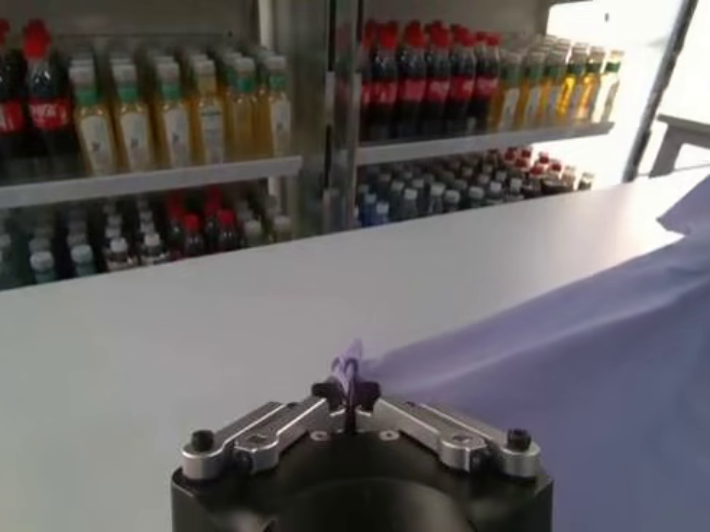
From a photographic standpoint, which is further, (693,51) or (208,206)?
(693,51)

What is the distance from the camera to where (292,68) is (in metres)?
0.971

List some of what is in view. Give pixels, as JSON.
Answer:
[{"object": "shirt", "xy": [605, 362]}]

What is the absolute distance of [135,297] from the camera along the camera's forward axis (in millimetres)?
419

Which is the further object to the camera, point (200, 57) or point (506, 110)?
point (506, 110)

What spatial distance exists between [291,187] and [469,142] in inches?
17.97

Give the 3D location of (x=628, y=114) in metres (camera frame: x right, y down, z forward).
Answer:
(0.779, -0.432, 1.415)

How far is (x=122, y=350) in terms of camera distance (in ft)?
1.175

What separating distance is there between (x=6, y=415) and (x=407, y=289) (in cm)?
33.6

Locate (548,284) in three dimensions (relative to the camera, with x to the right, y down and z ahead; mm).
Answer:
(194, 18, 492)

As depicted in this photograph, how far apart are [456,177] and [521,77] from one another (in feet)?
1.065

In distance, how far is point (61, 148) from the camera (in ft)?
2.705

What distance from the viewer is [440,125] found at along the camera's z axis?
118.4cm

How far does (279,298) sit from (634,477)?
29.1 cm

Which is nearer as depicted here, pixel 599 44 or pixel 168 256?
pixel 168 256

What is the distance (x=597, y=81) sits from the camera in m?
1.334

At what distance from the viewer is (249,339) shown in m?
0.383

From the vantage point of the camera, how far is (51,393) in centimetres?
31.4
